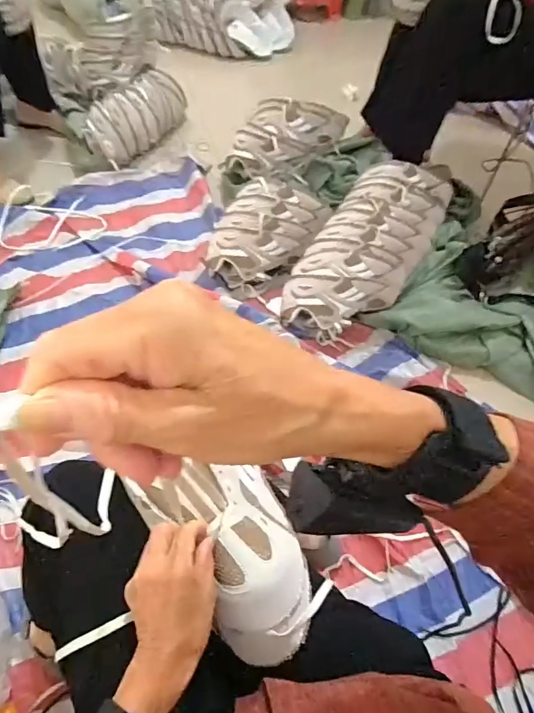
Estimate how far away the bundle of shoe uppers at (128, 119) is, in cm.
135.4
